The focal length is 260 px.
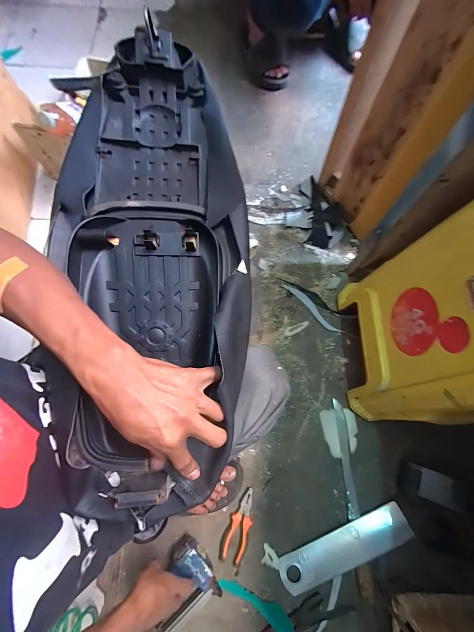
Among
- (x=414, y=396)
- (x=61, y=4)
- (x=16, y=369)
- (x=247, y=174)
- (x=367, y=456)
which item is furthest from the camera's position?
(x=61, y=4)

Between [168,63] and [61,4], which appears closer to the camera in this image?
[168,63]

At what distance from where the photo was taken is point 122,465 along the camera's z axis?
304 mm

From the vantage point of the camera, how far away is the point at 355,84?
1.982 ft

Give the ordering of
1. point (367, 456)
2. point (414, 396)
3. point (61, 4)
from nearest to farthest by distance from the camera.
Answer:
1. point (414, 396)
2. point (367, 456)
3. point (61, 4)

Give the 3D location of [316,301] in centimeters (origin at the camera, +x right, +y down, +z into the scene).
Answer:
(23.2, -3.6, 73.0)

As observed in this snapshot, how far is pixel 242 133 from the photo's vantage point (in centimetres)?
90.4

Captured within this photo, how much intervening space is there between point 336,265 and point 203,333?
540 millimetres

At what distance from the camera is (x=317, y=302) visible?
729mm

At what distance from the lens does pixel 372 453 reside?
22.86 inches

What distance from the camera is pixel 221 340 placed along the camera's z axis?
306 millimetres

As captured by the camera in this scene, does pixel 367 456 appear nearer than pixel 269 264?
Yes

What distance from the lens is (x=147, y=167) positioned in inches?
17.92

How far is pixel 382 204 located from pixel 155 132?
0.551 meters

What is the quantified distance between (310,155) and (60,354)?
94.7 centimetres

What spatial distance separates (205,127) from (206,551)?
2.796ft

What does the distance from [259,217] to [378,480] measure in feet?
2.570

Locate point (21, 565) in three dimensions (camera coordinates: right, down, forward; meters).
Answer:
(-0.160, 0.186, 0.185)

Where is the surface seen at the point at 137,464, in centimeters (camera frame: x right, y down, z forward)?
(-12.0, 18.3, 30.6)

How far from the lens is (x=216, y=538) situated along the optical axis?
0.561 metres

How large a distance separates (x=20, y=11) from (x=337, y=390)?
164.0 centimetres

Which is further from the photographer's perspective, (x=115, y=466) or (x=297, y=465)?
(x=297, y=465)

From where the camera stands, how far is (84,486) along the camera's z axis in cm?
29.6
